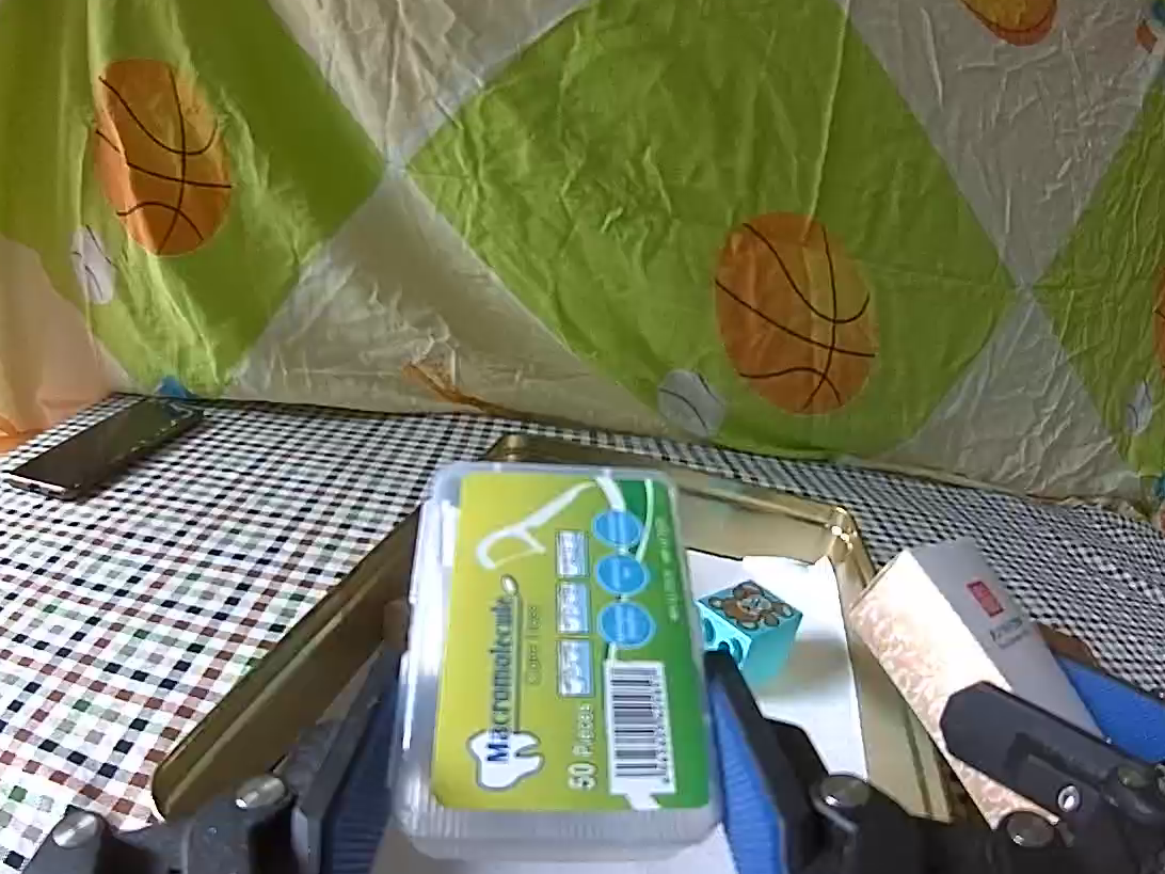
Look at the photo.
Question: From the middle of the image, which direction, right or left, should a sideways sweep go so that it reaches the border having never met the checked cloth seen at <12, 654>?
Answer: Right.

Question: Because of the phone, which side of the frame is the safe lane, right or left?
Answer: Right.

